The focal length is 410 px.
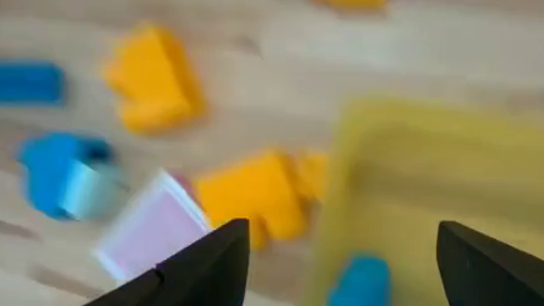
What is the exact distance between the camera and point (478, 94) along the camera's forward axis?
25.4cm

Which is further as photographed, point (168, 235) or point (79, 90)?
point (79, 90)

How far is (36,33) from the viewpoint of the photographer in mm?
365

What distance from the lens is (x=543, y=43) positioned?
0.242 meters

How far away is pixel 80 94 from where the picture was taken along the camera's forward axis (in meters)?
0.351

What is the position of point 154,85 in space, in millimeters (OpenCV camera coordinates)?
(-81, -47, 294)

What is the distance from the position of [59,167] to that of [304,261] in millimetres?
196

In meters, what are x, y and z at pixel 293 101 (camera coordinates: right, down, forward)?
(0.016, -0.037, 0.294)

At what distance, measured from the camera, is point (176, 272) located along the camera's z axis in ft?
0.245

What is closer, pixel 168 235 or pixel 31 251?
pixel 168 235

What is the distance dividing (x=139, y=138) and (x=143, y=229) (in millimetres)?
73

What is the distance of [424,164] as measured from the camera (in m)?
0.265

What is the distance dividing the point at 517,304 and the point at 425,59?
0.224 m

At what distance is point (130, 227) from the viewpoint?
1.034ft

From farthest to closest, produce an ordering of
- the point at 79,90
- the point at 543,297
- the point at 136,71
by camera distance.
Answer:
the point at 79,90, the point at 136,71, the point at 543,297

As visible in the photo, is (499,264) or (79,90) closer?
(499,264)

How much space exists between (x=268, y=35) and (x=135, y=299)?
259 mm

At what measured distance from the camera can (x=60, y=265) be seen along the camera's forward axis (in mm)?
360

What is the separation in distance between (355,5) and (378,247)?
0.167 m

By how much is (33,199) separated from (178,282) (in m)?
0.305

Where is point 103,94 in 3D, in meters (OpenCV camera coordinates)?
(-0.136, -0.047, 0.344)

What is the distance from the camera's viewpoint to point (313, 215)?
0.287 meters

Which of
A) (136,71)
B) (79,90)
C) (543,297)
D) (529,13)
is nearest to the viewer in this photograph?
(543,297)
